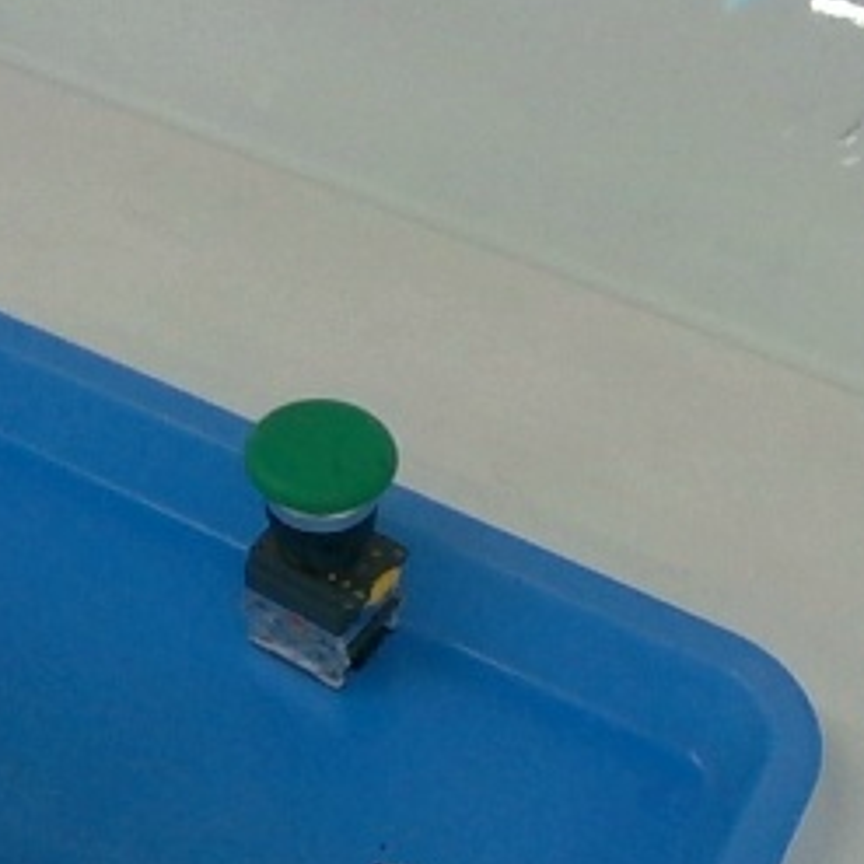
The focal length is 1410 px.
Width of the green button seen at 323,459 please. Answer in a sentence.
Side to side, the width of the green button seen at 323,459 is about 3.7 centimetres.
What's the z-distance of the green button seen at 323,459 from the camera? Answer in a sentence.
Seen from the camera, the green button seen at 323,459 lies at a depth of 34.5 centimetres.
